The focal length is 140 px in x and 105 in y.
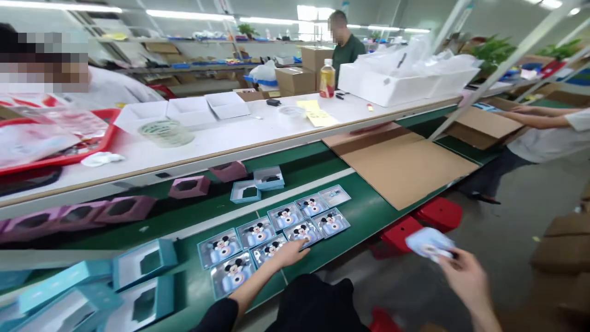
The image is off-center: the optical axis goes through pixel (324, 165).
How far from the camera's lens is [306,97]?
2.377ft

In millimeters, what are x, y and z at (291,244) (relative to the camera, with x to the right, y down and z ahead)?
(-101, 324, 446)

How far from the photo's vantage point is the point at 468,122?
112.2 centimetres

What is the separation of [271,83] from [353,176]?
270.4 cm

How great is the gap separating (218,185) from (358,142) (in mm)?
1054

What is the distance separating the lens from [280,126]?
0.501 metres

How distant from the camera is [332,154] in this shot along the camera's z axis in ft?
3.542

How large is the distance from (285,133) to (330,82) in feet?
1.444

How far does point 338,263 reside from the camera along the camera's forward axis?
118.9cm

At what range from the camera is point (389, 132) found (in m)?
1.265

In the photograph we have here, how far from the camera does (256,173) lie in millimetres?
782

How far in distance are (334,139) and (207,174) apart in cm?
87.6

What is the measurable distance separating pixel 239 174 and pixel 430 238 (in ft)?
3.072

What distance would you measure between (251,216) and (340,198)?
0.454 metres

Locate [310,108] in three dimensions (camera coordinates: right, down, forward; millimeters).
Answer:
(-56, -313, 595)

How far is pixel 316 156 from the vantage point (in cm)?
105.0

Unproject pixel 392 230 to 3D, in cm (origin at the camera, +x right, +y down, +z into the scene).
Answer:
(46.4, 58.3, 97.8)

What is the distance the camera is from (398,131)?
128.1cm
